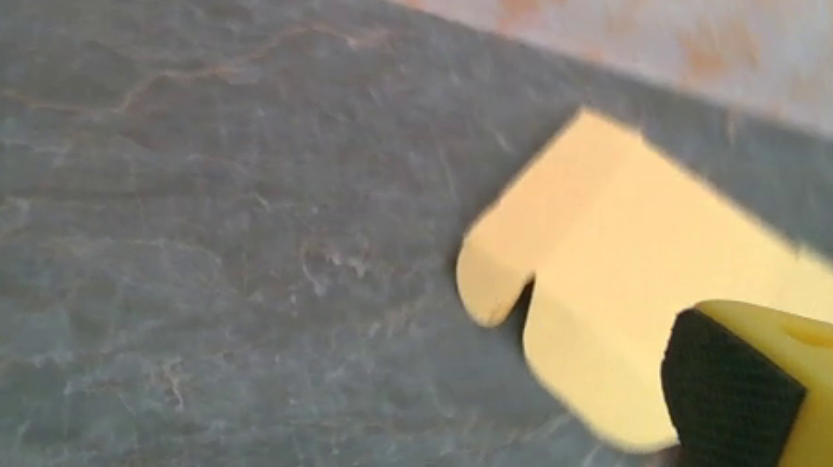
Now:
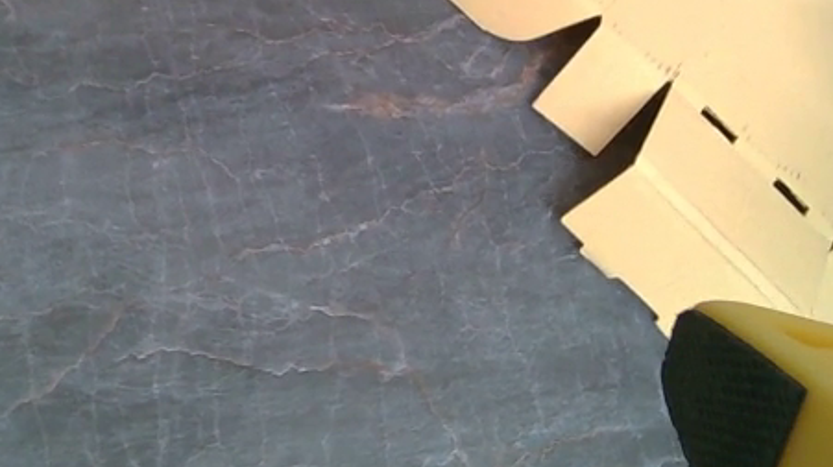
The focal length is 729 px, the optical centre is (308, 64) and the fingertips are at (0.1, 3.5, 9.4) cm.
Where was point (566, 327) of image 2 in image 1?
out of view
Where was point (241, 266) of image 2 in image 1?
out of view
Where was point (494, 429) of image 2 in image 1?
out of view
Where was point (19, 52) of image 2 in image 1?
[185, 442]
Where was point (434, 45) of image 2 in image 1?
[553, 442]
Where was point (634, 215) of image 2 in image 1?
out of view
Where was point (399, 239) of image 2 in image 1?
out of view
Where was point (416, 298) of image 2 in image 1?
out of view
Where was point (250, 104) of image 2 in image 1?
out of view
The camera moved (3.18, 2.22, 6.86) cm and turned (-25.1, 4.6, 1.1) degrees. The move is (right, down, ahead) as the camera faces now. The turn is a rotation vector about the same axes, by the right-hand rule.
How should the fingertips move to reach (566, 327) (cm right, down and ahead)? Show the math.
Same point in image 1: out of view, so can't triangulate
Depth ≈ 29.4 cm
Right of the camera = (x − centre x) × depth / focal length = (566 − 308) × 29.4 / 729 = 10.4 cm
Down from the camera = (y − centre y) × depth / focal length = (327 − 64) × 29.4 / 729 = 10.6 cm
Offset = (right, down, depth) − fingertips = (10.4, 10.6, 29.4) − (0.1, 3.5, 9.4) = (10.3, 7.1, 20.0) cm
Between the fingers? no
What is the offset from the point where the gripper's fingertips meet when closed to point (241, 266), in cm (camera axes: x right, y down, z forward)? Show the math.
Same point in image 1: out of view, so can't triangulate
Depth ≈ 26.8 cm
Right of the camera = (x − centre x) × depth / focal length = (241 − 308) × 26.8 / 729 = -2.5 cm
Down from the camera = (y − centre y) × depth / focal length = (266 − 64) × 26.8 / 729 = 7.4 cm
Offset = (right, down, depth) − fingertips = (-2.5, 7.4, 26.8) − (0.1, 3.5, 9.4) = (-2.6, 3.9, 17.4) cm
Between the fingers? no
